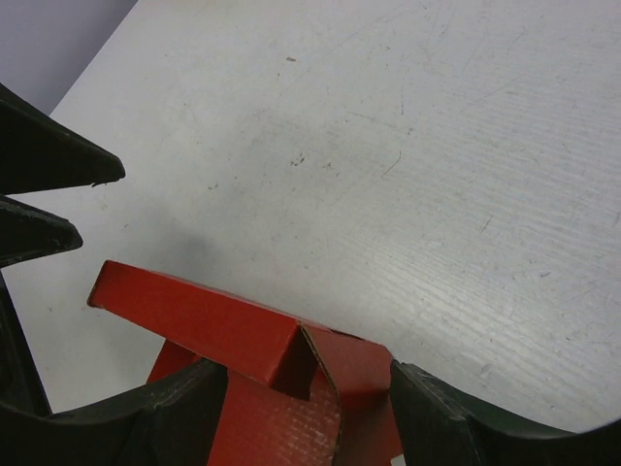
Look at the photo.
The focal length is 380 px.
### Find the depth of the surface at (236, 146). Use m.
0.314 m

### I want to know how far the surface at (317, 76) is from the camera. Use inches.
11.8 in

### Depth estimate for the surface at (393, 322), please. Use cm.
19.3 cm

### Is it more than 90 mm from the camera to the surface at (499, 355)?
Yes

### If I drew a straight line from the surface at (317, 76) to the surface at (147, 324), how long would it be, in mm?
228 mm

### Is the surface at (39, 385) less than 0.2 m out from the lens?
No

